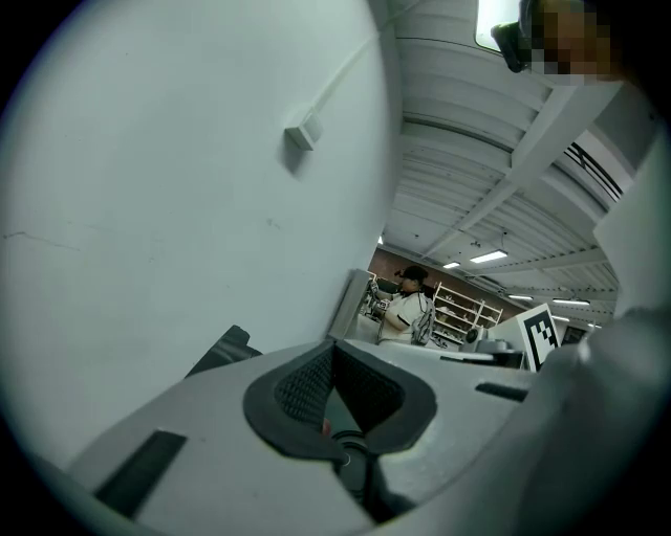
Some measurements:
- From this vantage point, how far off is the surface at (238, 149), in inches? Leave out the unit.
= 9.6
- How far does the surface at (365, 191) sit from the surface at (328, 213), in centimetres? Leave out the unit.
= 44.9
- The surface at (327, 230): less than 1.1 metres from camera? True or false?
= true
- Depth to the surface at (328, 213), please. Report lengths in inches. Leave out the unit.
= 26.1
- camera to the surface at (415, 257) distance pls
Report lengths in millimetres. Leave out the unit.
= 5264
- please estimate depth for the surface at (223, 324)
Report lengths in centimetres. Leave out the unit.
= 37.3
